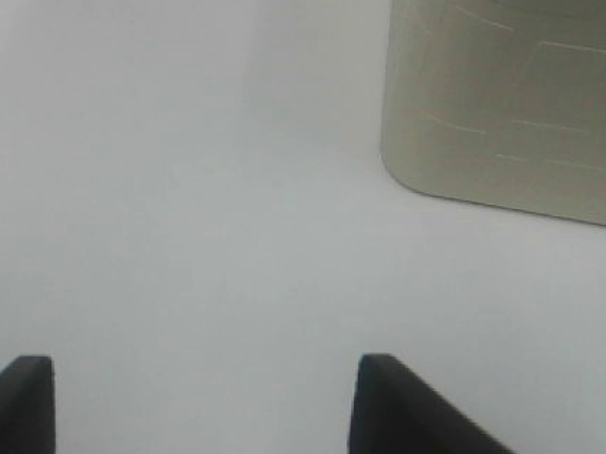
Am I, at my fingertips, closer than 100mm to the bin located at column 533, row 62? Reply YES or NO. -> NO
